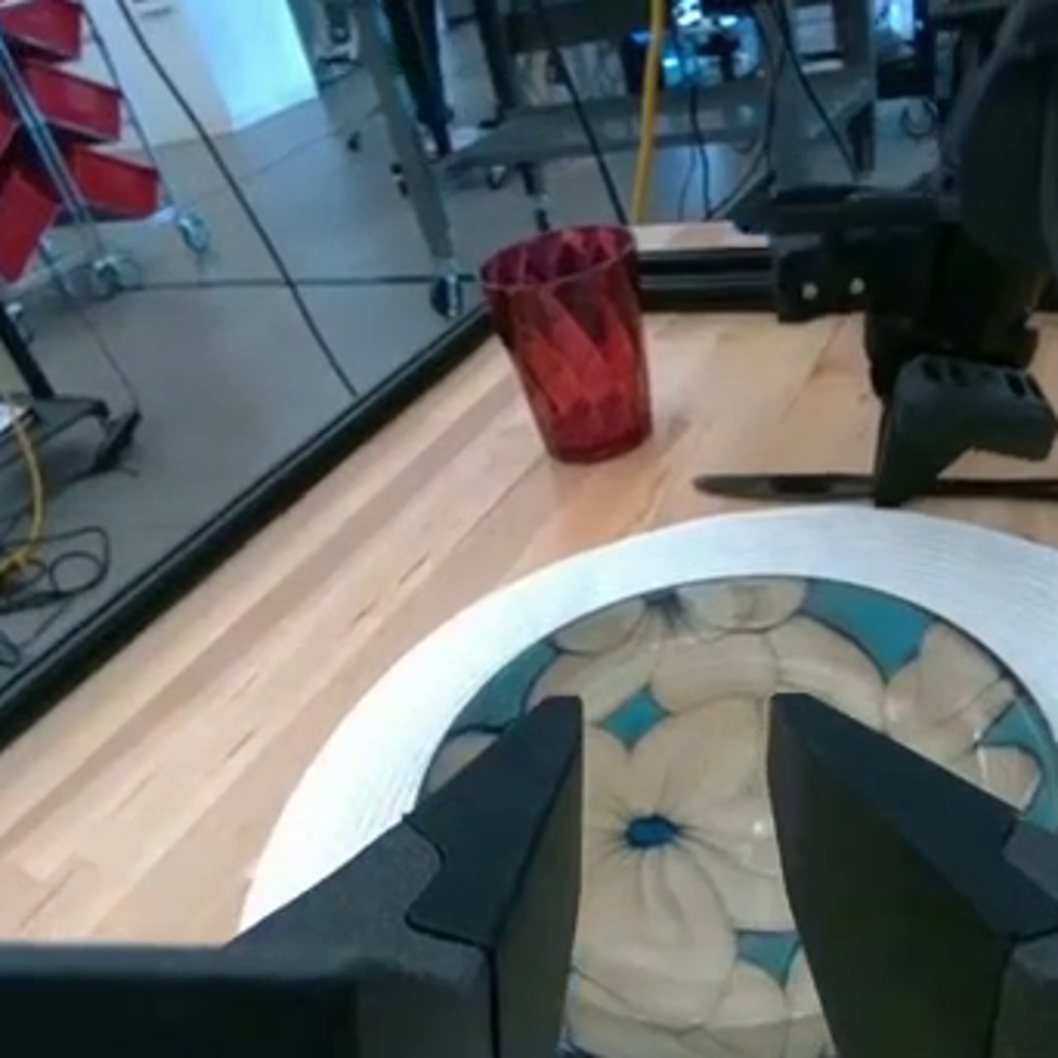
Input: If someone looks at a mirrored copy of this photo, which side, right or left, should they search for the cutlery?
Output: left
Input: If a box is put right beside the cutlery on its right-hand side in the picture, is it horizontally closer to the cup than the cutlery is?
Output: no
